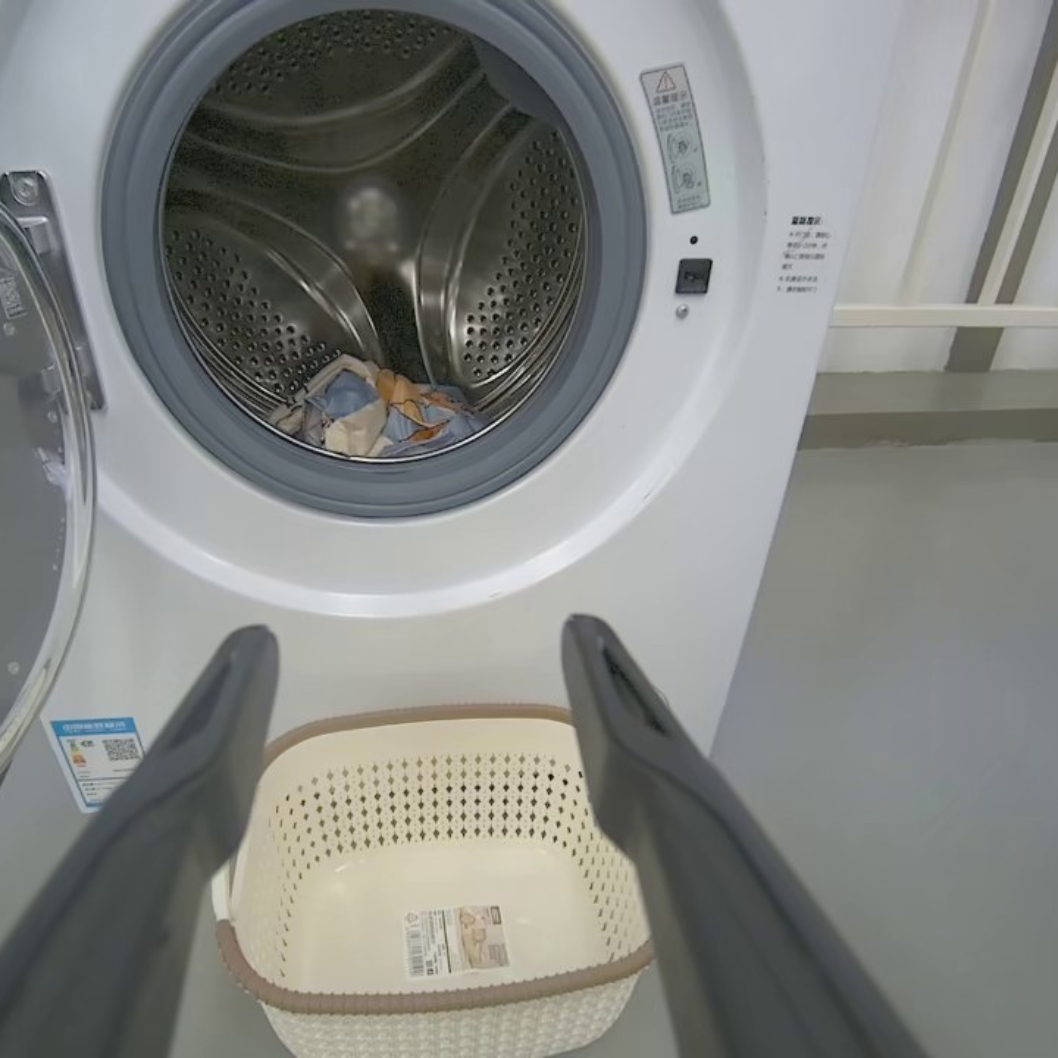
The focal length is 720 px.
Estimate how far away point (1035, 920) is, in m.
0.52
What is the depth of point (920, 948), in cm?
50.1
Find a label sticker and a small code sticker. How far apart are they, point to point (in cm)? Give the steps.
Label sticker: at (666, 83), depth ≈ 38.4 cm
Small code sticker: at (97, 744), depth ≈ 55.7 cm
Difference in the image plane ≈ 56.8 cm
Depth difference = 55.7 − 38.4 = 17.3 cm
Total distance = √(difference in the image plane² + depth difference²) = √(56.8² + 17.3²) = 59.4 cm
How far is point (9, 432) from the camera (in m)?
0.31
